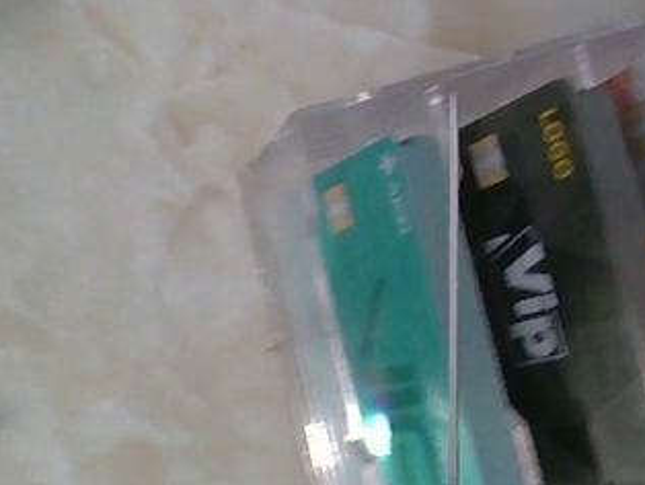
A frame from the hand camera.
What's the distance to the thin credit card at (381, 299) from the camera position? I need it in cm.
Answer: 18.5
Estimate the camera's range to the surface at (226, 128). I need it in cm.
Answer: 23.2
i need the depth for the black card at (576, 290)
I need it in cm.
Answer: 16.8
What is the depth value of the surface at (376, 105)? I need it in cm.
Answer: 17.9
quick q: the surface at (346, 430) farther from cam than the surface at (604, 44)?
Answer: Yes
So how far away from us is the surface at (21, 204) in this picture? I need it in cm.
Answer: 23.3
